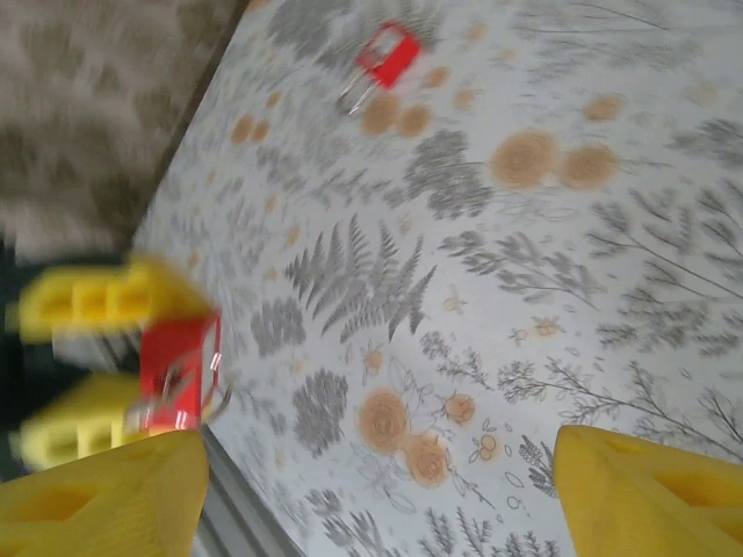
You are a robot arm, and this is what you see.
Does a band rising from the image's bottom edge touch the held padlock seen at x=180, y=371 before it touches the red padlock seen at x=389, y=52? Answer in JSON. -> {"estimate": "yes"}
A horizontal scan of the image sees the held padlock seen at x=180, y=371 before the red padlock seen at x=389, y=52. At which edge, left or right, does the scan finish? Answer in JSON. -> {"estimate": "right"}
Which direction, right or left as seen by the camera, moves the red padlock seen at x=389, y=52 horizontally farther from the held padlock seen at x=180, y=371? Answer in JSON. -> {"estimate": "right"}
